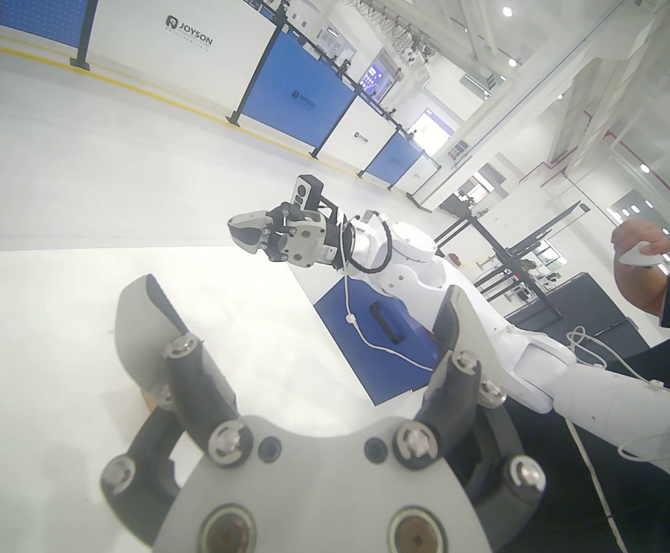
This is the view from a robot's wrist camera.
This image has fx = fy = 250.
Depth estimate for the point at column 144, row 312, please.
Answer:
Roughly 0.083 m
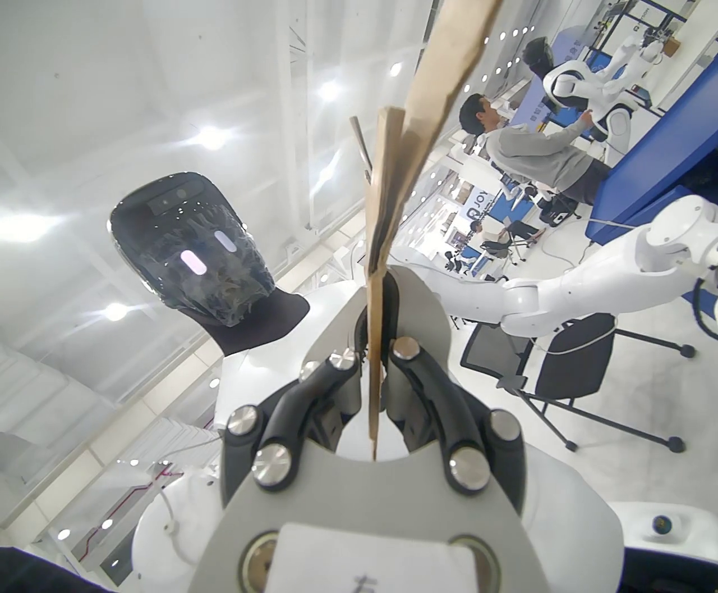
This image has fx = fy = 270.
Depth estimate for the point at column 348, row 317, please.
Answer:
Roughly 0.105 m
